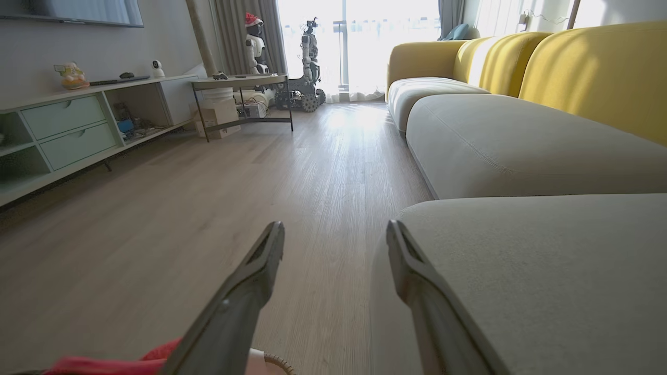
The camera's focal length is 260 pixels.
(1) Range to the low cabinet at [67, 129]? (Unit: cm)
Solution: 130.1 cm
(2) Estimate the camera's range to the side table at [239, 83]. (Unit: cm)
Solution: 194.9 cm
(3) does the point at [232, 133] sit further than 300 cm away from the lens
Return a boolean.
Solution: false
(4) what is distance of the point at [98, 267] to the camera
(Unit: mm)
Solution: 880 mm
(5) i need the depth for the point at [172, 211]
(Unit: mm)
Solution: 1200 mm
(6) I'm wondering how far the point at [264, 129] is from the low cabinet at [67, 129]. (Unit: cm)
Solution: 144.1 cm
